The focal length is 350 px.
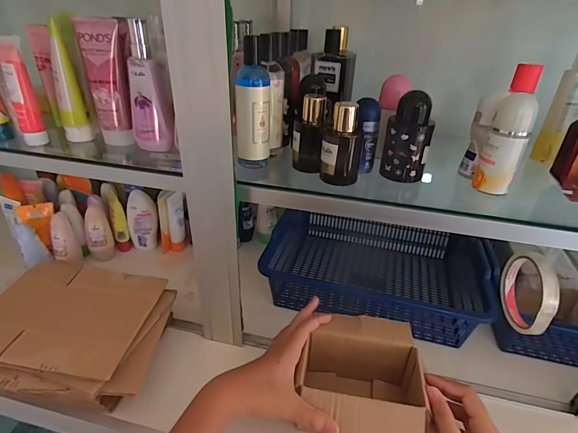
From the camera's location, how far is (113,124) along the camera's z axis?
49.2 centimetres

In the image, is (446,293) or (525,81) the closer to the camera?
(525,81)

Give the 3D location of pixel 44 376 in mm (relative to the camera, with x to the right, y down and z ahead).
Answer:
(-270, 177, 388)

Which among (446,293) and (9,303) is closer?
(9,303)

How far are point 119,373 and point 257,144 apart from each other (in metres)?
0.309

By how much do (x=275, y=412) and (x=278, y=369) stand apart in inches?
1.70

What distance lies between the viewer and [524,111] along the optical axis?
1.189 ft

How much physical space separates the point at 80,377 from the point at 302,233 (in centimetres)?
46.8

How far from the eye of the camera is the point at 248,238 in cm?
73.2

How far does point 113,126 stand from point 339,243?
0.469 meters

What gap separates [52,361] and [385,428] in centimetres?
36.8

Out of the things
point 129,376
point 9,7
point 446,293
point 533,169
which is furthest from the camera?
point 9,7

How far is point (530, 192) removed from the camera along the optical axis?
0.516 metres

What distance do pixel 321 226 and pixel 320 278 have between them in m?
0.148

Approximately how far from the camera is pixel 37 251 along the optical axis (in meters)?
0.594

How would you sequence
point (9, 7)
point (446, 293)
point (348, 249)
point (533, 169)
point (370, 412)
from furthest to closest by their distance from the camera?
1. point (9, 7)
2. point (348, 249)
3. point (446, 293)
4. point (533, 169)
5. point (370, 412)

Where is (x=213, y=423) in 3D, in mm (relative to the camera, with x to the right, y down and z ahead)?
(-74, 202, 343)

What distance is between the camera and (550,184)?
0.449m

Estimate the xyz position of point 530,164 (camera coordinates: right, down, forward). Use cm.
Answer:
(35.4, -7.6, 51.3)

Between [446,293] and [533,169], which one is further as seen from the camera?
[446,293]

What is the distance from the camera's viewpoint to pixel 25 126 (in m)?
0.469

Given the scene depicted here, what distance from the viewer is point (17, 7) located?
1012 mm

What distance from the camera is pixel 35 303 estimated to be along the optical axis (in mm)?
446
